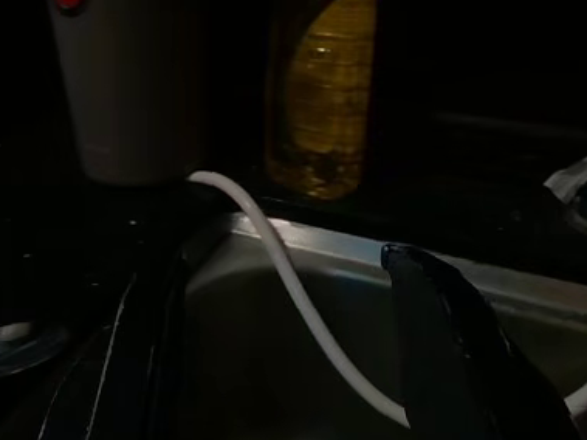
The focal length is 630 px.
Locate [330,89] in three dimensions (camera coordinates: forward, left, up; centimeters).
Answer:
(44.3, -2.6, 9.4)

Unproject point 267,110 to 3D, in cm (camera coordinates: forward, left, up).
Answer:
(47.0, 2.1, 8.4)

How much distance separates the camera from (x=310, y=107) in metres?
0.457

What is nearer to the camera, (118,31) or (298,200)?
(118,31)

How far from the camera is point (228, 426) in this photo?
47.3 centimetres

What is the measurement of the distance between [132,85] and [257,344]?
0.203m

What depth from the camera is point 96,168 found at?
466 millimetres

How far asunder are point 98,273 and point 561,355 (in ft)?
0.953

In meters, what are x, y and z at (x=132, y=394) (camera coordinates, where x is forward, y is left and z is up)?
(0.071, 0.018, -0.020)

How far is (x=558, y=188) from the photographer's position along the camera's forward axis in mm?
384

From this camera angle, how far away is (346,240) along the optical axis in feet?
1.466

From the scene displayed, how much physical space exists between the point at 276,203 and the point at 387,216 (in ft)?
0.268

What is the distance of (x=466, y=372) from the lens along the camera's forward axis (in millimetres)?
79

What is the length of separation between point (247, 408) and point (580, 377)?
22.4 centimetres

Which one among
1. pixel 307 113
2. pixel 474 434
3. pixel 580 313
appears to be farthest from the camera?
pixel 307 113

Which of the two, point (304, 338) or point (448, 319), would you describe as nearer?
point (448, 319)

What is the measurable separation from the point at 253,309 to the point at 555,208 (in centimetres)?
22.1

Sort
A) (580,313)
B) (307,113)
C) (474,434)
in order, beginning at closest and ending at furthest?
1. (474,434)
2. (580,313)
3. (307,113)

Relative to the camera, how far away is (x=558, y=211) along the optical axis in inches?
17.61

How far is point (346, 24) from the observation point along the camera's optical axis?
1.363 ft

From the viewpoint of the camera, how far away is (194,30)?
0.432m

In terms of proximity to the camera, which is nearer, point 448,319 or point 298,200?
point 448,319

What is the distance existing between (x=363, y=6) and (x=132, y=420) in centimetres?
38.1
